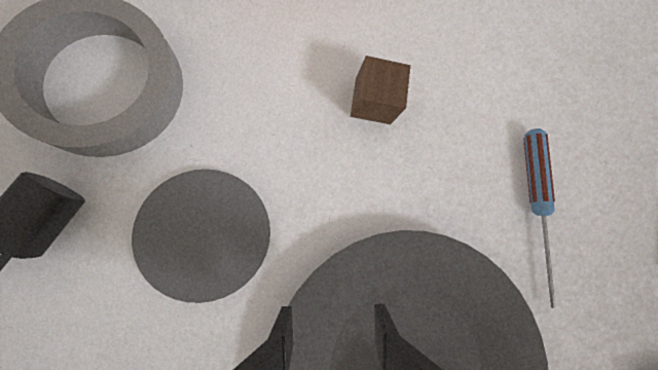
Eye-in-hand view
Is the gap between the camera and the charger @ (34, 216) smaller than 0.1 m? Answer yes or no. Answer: No.
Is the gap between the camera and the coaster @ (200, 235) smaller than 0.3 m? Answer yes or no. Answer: Yes.
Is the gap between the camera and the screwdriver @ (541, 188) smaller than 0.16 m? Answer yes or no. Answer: No.
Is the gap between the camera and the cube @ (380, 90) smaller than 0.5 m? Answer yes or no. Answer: Yes.
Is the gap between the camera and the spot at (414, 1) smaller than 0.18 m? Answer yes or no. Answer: No.
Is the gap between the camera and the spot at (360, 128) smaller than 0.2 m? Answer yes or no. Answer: No.
